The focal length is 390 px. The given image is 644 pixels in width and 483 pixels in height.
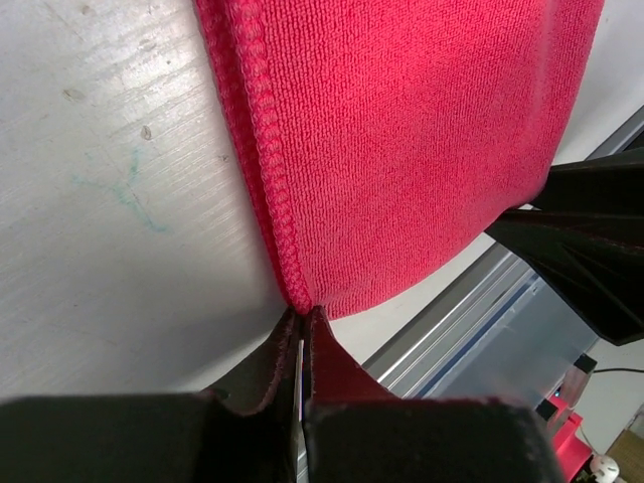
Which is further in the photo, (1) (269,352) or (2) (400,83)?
(2) (400,83)

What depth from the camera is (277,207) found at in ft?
0.368

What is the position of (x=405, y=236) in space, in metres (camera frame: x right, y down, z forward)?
(0.030, -0.003, 0.152)

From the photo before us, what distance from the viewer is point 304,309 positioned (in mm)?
136

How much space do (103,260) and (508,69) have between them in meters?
0.145

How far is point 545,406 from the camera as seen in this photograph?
73.9 cm

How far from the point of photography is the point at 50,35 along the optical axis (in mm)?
71

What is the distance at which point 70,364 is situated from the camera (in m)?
0.105

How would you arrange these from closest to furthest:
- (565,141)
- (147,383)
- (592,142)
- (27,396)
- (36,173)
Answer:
1. (36,173)
2. (27,396)
3. (147,383)
4. (565,141)
5. (592,142)

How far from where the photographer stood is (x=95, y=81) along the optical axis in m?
0.078

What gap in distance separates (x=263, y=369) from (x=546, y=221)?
142 millimetres

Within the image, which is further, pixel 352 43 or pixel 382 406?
pixel 352 43

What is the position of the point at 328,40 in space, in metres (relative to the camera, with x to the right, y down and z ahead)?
(0.000, -0.051, 0.098)

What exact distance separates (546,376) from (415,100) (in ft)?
1.955

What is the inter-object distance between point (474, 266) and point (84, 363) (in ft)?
0.690

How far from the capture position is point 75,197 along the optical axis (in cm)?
8.6

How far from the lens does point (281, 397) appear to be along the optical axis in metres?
0.071

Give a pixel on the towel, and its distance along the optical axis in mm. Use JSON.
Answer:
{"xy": [403, 132], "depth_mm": 128}
